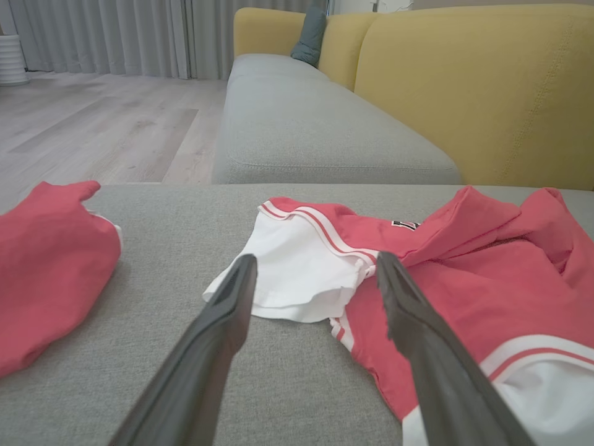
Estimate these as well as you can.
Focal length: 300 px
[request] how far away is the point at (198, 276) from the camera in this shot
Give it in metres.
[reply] 0.259 metres
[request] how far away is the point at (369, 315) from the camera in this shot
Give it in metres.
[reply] 0.219 metres
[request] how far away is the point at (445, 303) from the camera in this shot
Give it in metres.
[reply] 0.216 metres
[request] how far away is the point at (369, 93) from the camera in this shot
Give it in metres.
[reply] 1.354 metres
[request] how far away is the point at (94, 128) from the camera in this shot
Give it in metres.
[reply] 1.752 metres
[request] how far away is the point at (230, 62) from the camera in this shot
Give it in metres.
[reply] 3.407 metres
